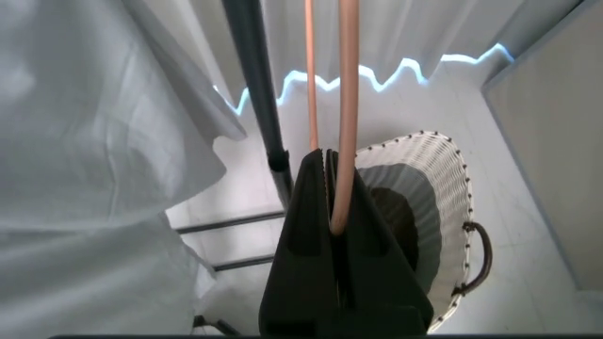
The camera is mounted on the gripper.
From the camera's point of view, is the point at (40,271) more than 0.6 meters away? no
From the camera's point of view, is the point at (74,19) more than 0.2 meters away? yes
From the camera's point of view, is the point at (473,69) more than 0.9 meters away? yes
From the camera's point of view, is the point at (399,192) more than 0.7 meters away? yes
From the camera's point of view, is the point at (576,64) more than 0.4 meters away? yes
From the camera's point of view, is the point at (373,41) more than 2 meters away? no
